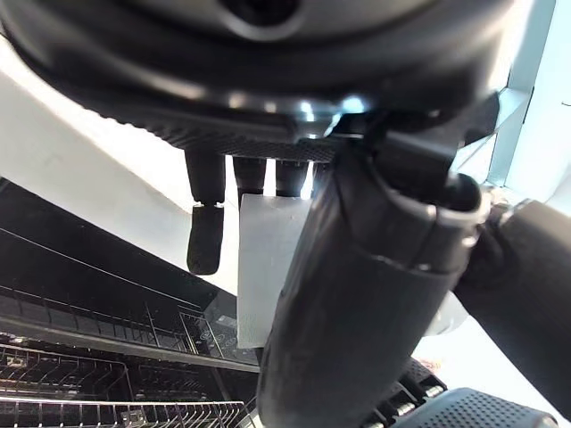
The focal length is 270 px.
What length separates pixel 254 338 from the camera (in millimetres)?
125

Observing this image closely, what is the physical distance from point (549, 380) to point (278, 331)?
78 mm

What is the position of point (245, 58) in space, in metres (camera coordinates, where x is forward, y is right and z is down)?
(0.044, -0.008, -0.027)

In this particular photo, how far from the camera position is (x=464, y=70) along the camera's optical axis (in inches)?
1.81

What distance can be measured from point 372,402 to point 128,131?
255 mm

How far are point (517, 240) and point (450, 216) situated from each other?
32 millimetres

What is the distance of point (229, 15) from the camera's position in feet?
0.13

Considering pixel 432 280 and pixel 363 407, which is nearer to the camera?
pixel 432 280

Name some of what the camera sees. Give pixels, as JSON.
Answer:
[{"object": "cup", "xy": [268, 267]}]

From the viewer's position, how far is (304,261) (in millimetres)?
63

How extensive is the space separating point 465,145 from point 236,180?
0.10 m

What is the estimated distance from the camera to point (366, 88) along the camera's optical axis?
0.153 feet

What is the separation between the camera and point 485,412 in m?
0.11

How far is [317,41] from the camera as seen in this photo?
0.136 feet

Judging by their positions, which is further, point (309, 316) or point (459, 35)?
point (309, 316)

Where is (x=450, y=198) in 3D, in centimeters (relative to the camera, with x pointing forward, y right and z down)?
(5.9, 3.3, -0.6)

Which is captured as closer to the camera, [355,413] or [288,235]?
[355,413]

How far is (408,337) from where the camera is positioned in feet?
0.20
